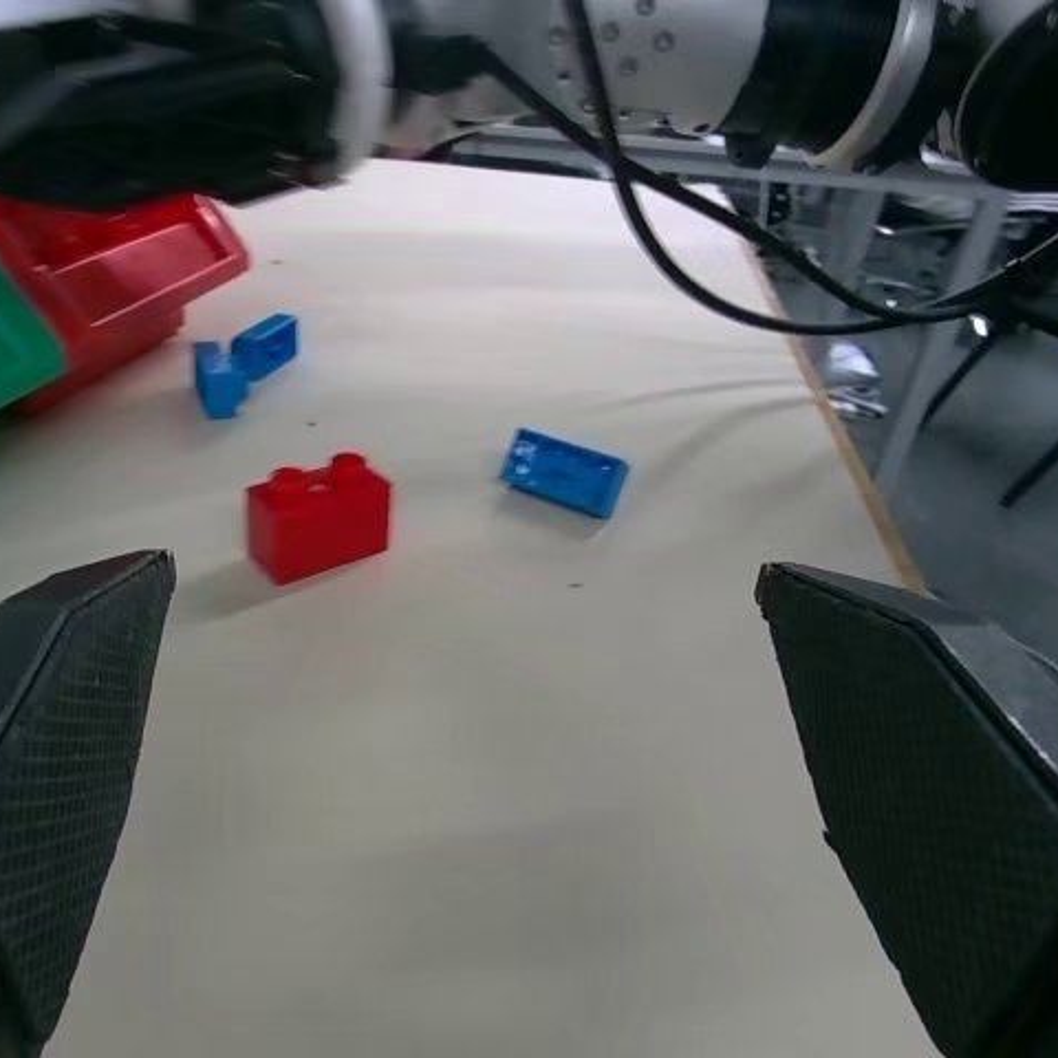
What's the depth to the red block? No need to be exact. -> 8 inches.
